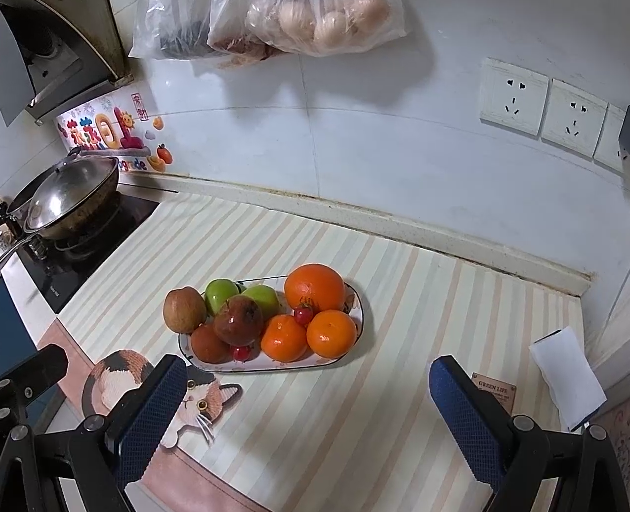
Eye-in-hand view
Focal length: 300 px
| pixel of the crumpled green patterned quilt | no crumpled green patterned quilt visible |
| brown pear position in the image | (184, 310) |
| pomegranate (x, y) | (239, 320) |
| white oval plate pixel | (357, 302) |
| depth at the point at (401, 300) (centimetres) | 47 |
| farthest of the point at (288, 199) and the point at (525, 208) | point at (288, 199) |
